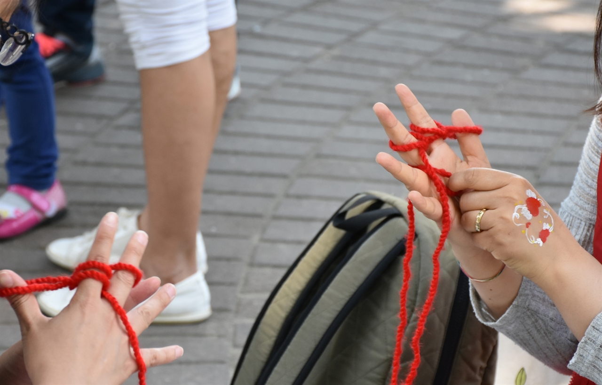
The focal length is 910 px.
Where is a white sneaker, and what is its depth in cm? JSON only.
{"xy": [174, 312], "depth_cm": 135.0}
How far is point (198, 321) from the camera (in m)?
1.373
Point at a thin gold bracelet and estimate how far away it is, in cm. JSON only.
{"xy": [481, 280], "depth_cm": 95.0}
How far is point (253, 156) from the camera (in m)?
1.794
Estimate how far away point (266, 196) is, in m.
1.680
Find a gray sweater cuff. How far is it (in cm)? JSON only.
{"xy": [533, 325], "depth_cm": 96.5}
